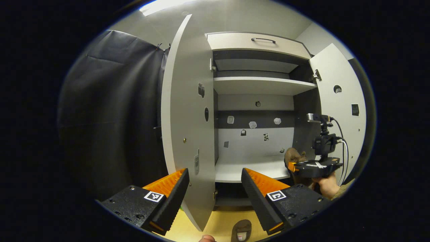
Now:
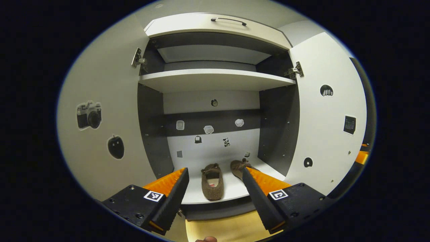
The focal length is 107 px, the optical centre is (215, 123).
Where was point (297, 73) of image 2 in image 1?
[316, 78]
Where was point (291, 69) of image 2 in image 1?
[312, 75]
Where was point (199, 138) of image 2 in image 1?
[244, 132]
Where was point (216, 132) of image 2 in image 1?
[258, 127]
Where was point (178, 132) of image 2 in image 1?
[227, 126]
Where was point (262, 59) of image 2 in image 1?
[292, 68]
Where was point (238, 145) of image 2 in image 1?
[275, 140]
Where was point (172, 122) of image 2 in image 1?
[224, 117]
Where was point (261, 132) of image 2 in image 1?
[295, 130]
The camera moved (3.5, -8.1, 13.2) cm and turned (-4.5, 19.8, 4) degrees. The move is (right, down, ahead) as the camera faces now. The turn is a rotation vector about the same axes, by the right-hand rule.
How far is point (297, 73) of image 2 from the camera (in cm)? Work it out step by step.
Match in image 1: (316, 78)
Lens distortion: too large to triangulate
Estimated depth ≈ 25.1 cm
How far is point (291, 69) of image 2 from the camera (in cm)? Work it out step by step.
Match in image 1: (312, 75)
Lens distortion: too large to triangulate
Estimated depth ≈ 26.6 cm
